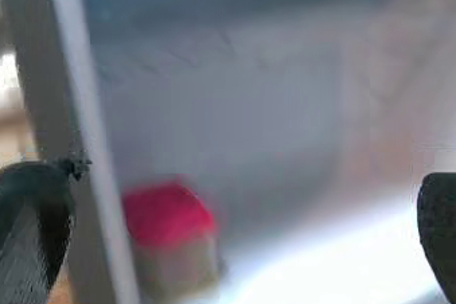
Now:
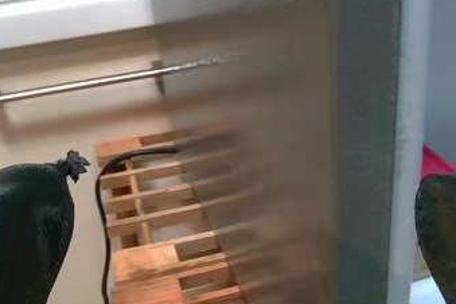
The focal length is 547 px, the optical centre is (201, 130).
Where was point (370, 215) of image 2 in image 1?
[90, 250]
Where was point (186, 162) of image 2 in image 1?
hidden
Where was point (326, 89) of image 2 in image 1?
hidden
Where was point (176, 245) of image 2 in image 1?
hidden
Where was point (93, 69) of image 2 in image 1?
out of view
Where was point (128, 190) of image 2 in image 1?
out of view
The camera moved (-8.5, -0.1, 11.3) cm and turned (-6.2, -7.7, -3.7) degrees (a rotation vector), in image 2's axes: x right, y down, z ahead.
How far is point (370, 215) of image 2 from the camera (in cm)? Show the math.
Same point in image 1: (90, 250)
Lens distortion: small
Corrected for the turn = (90, 250) rotated by (6.2, 7.7, 3.7) degrees = (161, 183)
Shift in x = 161 - 370 = -209 px
Pixels from centre = 161 - 201 = -40 px
Depth = (focal length * move right - pixels from centre * move ahead) / shift = (547 * (-8.5) - (-40) * 11.3) / (-209) = (-4649.5 - (-452)) / (-209) = -4197.5 / (-209) = 20.1 cm
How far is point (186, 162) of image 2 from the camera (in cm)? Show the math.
Same point in image 1: hidden, so can't triangulate
Depth ~ 55.6 cm
